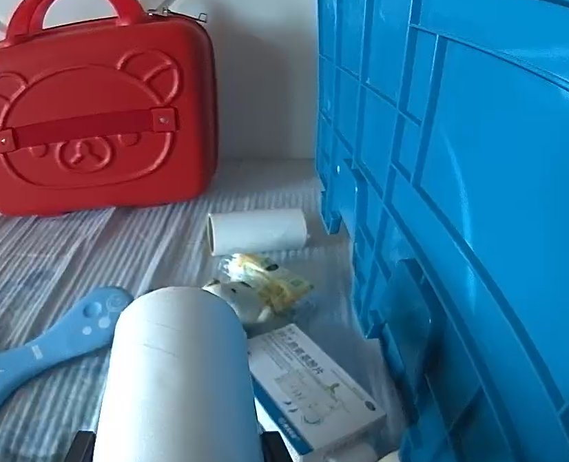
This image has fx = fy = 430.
Which one is more distant from the lens: pixel [118, 289] or pixel [271, 87]?
Answer: Pixel [271, 87] is deeper.
Which one is more distant from the lens: pixel [200, 194] or pixel [510, 427]?
Answer: Pixel [200, 194] is deeper.
Which one is more distant from the lens: pixel [241, 158] or pixel [530, 315]?
Answer: Pixel [241, 158] is deeper.
How far back from the lens is pixel [87, 454]?
Answer: Approximately 0.083 meters.
Kindly provide the distance between pixel [118, 289] and pixel [530, 315].
Answer: Around 0.332 meters, point to point.
